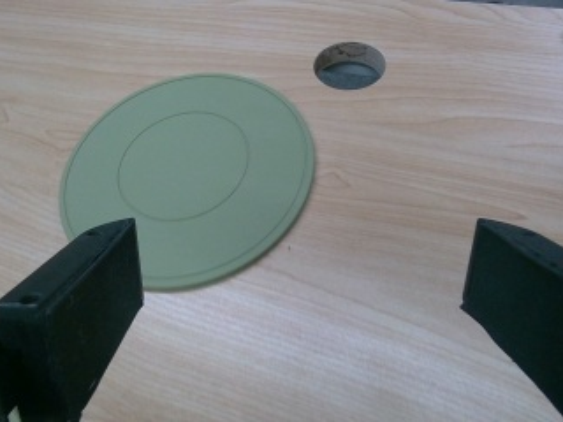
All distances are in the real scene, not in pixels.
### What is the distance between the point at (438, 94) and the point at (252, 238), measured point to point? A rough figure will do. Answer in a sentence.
My estimate is 6 inches.

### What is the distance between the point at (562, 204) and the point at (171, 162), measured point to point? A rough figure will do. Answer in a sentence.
My estimate is 9 inches.

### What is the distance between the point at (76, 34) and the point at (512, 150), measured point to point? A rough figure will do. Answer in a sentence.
My estimate is 14 inches.

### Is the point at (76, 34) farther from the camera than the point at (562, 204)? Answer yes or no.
Yes

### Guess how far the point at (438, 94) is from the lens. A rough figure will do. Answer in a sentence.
I'd estimate 10 inches.

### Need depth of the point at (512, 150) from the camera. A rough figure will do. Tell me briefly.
About 9 inches.

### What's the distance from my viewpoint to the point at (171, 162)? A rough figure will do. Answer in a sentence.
That's 10 inches.

